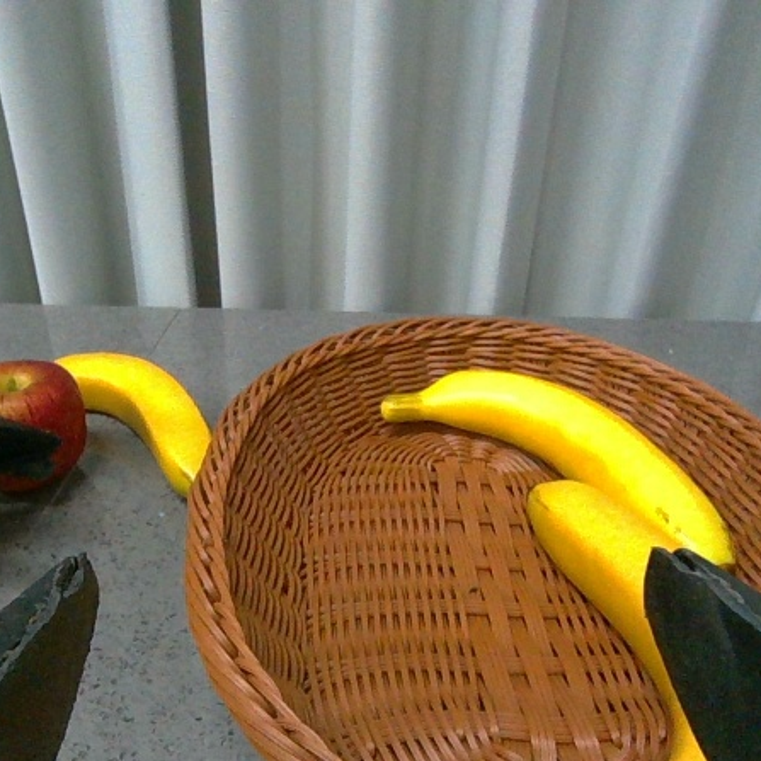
**Question:** Could you work out how far sideways the hand needs to shift to line up with the banana near (121, 387)?
**Answer:** 11.7 cm to the left.

**Question:** Should the arm shift up or down, in the image from its camera, to be aimed at the basket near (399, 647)?
**Answer:** Down.

**Question:** State the lateral offset of the basket with respect to the gripper tips.
**Answer:** 3.4 cm to the right.

**Question:** From the tips of the fingers, how far is it to the apple?
**Answer:** 29.9 cm.

**Question:** The basket is how far from the camera?
**Answer:** 27.4 cm.

**Question:** how far forward must the claw go to be level with the banana near (121, 387)
**Answer:** 29.9 cm.

